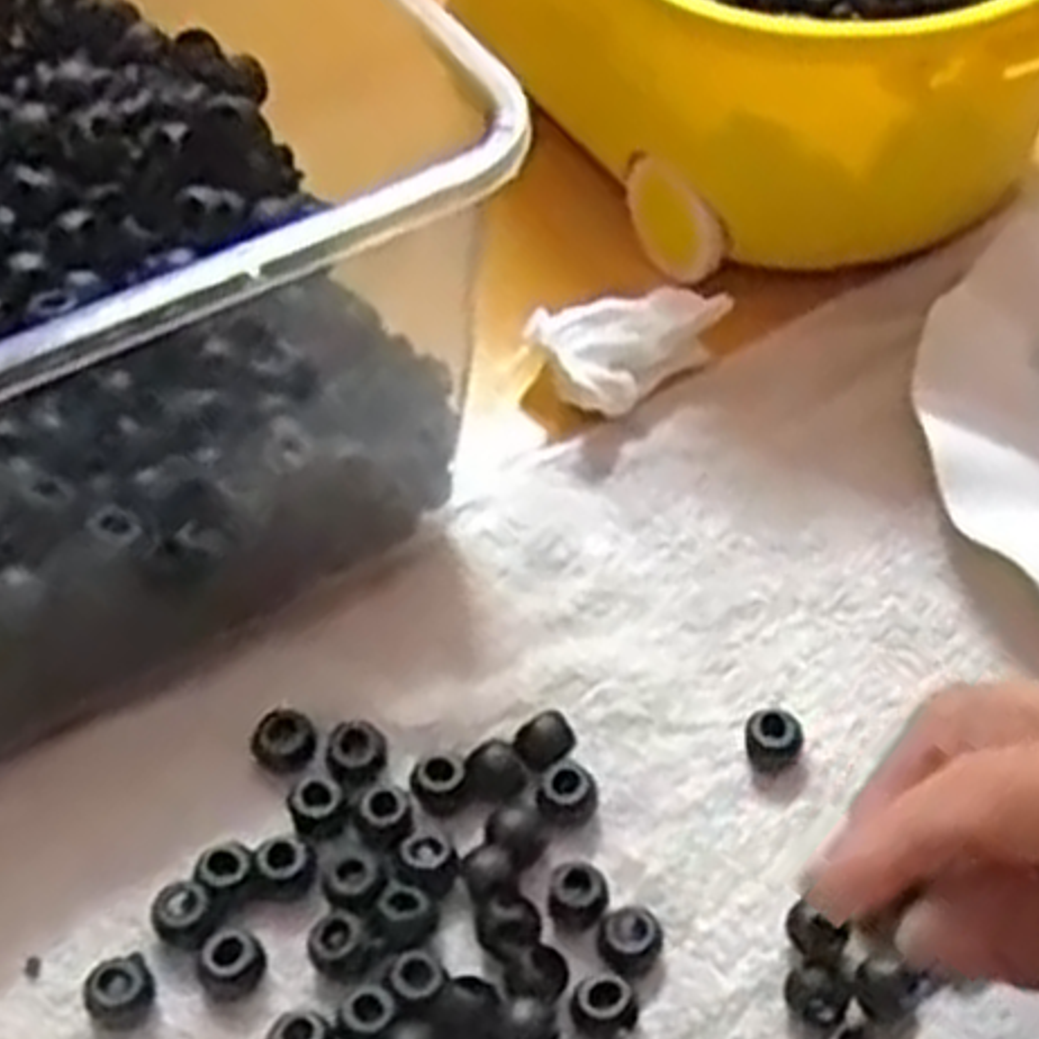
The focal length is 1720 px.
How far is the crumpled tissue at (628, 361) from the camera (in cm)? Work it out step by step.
Edges: (525, 339), (733, 300)
Physical size ~ 6.3 cm
Size in the image = sqrt((733 - 525)**2 + (339 - 300)**2) = 212 px
Depth = focal length * physical size / size in the image = 1720 * 6.3 / 212 = 51.1 cm
